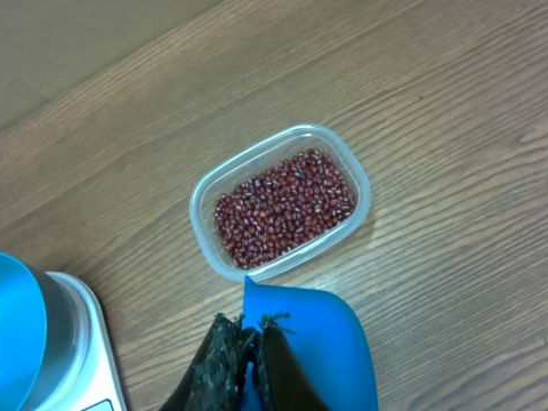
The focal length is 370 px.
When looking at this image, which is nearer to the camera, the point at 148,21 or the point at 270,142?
the point at 270,142

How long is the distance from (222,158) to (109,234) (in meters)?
0.17

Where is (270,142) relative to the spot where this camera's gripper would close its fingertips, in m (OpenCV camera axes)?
(0.001, -0.095, 0.261)

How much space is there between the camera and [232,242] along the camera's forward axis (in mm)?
362

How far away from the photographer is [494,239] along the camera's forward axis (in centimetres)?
36.1

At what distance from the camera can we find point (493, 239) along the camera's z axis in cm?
36.1

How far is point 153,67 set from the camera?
51.0cm

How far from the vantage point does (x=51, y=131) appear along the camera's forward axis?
1.677 feet

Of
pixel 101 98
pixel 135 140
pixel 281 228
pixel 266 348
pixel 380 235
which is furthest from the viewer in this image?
pixel 101 98

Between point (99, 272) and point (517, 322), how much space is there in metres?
0.43

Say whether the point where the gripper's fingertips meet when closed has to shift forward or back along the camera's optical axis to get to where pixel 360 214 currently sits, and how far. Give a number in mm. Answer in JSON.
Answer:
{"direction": "forward", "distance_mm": 227}

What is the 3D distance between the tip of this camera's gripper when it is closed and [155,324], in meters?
0.34

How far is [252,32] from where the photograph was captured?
0.49m

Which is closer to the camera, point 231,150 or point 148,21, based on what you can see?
point 231,150

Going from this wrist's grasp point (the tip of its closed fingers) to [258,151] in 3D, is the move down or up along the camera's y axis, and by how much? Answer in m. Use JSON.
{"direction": "up", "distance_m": 0.087}

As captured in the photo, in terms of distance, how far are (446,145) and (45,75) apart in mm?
527

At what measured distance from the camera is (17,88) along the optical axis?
497 millimetres

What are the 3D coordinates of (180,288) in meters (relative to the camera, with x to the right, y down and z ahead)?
(-0.103, 0.091, 0.404)

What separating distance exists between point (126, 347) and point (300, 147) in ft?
0.94

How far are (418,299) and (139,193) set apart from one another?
334 mm

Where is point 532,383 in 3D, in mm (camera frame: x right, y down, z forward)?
(218, 150, 322)

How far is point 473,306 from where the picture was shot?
1.140 feet

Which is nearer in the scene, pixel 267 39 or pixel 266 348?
pixel 266 348

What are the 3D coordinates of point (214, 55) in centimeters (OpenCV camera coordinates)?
(-8.2, -20.4, 49.6)

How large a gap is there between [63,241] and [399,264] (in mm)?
397

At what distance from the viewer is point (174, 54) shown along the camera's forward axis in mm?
511

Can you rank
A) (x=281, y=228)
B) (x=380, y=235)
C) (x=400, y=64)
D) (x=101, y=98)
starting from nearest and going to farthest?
(x=281, y=228), (x=380, y=235), (x=400, y=64), (x=101, y=98)
